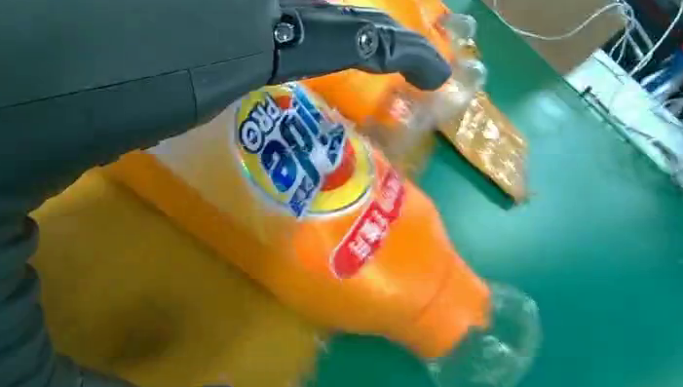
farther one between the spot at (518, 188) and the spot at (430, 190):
spot at (518, 188)
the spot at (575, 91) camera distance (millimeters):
678
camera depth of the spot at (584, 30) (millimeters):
664
